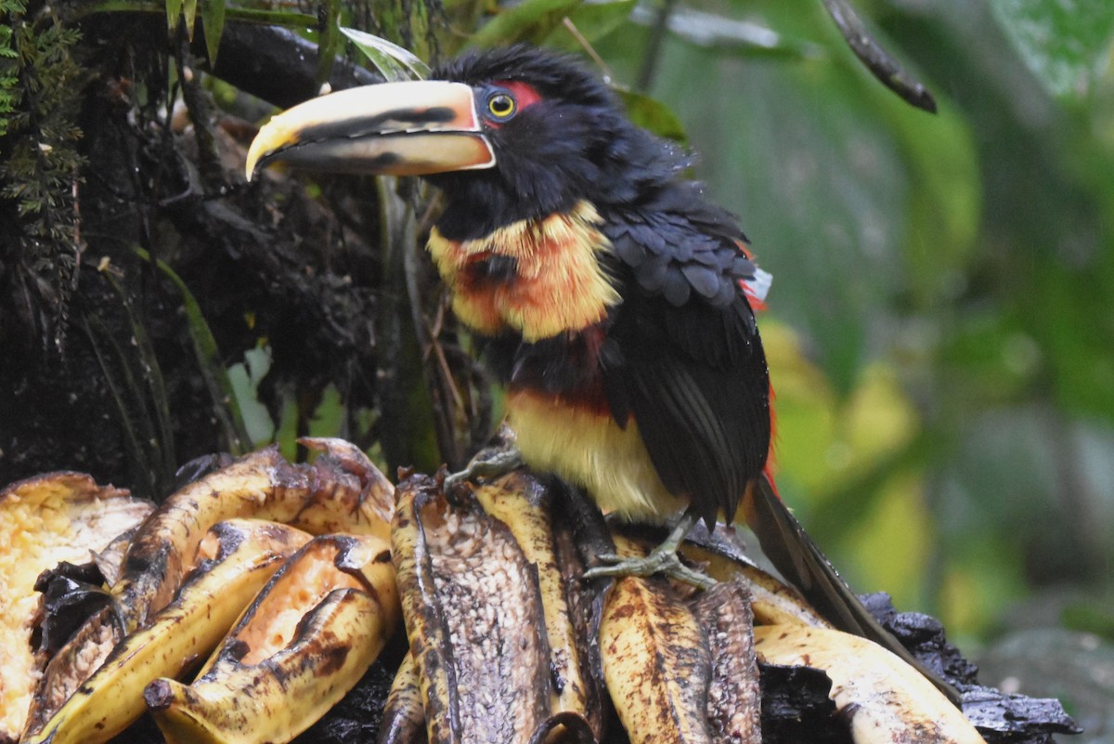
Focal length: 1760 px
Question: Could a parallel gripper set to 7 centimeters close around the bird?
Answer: nope

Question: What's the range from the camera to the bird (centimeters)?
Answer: The estimated depth of the bird from the camera is 74.9 centimeters.

